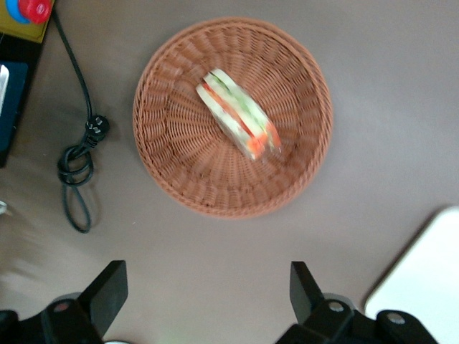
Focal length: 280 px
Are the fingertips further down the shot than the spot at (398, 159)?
Yes.
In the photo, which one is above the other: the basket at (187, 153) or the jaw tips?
In the photo, the basket at (187, 153) is above the jaw tips.
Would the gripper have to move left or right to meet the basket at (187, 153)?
Looks like left.
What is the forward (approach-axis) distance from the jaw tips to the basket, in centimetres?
It's 31.7 cm.
